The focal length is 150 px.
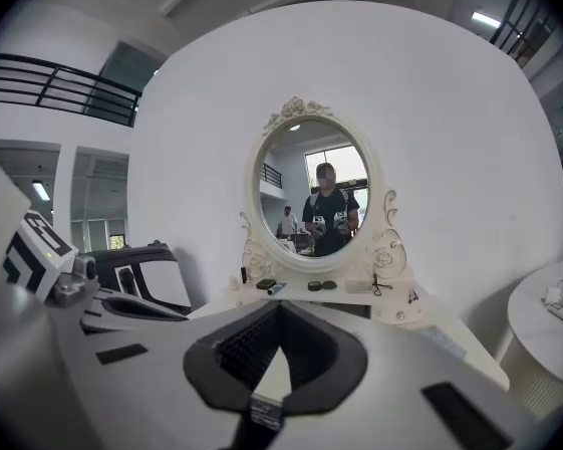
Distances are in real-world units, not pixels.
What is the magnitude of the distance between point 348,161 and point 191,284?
111.1cm

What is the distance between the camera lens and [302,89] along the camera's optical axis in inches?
21.24

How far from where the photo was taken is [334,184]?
1.792 ft

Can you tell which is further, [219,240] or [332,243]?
[219,240]

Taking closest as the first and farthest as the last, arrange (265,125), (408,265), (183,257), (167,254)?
(408,265)
(265,125)
(167,254)
(183,257)

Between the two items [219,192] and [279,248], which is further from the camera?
[219,192]

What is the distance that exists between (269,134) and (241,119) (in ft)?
0.72

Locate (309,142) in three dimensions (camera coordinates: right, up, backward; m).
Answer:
(0.115, 0.340, -0.574)

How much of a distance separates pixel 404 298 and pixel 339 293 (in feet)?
0.66

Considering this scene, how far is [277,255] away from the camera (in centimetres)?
60.7

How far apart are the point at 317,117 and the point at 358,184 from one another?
0.31 meters

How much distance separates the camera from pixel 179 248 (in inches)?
35.95

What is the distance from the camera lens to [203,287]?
0.82 m

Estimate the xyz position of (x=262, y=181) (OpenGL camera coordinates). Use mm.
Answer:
(-85, 197, -665)

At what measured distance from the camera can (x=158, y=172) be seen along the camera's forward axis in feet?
3.38

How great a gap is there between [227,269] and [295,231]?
406 millimetres

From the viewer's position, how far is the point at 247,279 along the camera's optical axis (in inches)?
25.42

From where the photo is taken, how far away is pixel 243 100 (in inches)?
26.06

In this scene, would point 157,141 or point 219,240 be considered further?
point 157,141

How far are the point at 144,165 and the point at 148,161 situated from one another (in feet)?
0.38

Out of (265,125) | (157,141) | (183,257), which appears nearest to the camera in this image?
(265,125)

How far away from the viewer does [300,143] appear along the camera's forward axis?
58.9 centimetres

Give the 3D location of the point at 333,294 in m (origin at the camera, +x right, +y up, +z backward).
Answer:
(0.172, -0.229, -0.457)
